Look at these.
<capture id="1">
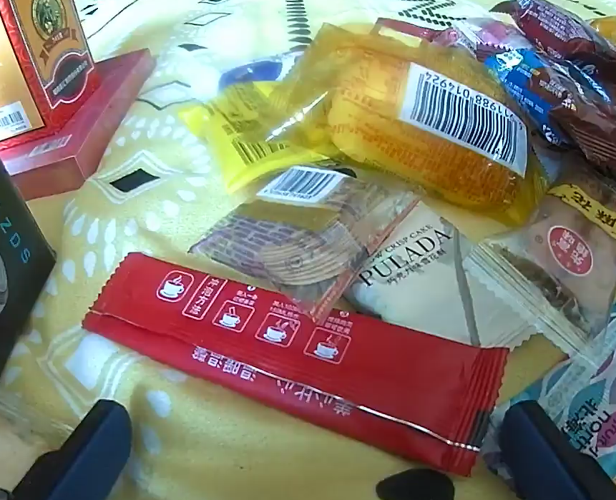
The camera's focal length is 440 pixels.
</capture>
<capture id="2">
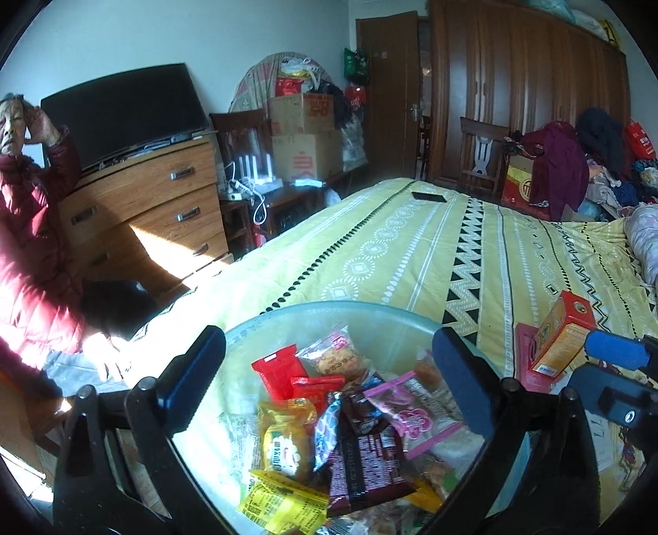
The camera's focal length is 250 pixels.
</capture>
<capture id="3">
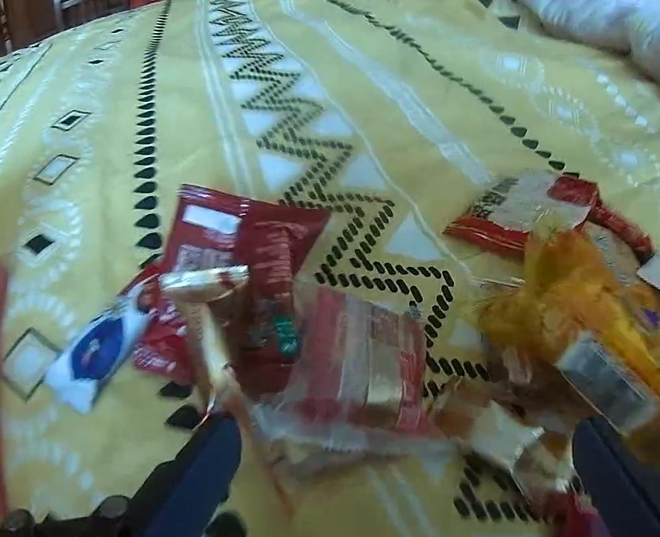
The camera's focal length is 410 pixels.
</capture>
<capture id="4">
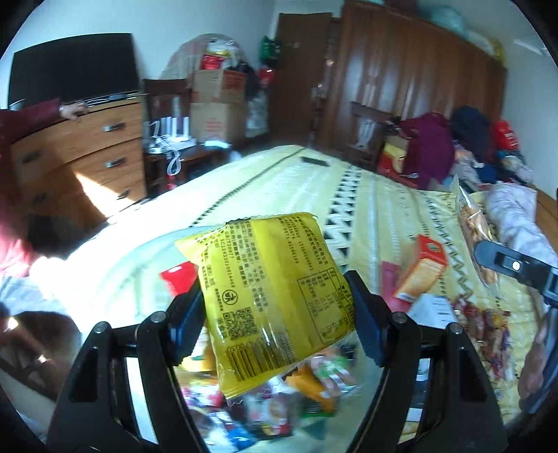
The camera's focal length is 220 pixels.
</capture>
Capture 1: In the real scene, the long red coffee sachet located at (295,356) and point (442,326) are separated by 4.2 centimeters, point to point.
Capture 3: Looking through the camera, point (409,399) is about 15.8 centimeters away.
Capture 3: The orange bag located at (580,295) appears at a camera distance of 14.0 centimeters.
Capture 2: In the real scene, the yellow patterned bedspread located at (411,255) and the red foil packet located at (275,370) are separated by 46.2 centimeters, point to point.
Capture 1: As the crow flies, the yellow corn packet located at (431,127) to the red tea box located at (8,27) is 22.6 centimeters.
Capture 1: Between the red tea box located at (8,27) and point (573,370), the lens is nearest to point (573,370).
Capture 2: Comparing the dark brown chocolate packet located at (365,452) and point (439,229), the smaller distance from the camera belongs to the dark brown chocolate packet located at (365,452).
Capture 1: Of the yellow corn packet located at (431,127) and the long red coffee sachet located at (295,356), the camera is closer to the long red coffee sachet.
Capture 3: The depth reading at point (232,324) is 18.5 centimeters.
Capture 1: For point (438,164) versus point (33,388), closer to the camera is point (33,388).
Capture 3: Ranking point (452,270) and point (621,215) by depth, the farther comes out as point (621,215).
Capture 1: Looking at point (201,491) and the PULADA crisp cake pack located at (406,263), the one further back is the PULADA crisp cake pack located at (406,263).
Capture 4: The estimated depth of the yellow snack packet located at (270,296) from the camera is 8.6 centimeters.
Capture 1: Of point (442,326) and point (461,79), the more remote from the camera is point (461,79).
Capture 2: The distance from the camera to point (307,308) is 29.7 centimeters.
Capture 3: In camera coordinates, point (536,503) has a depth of 13.6 centimeters.
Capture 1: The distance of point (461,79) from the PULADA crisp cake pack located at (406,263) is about 8.1 centimeters.
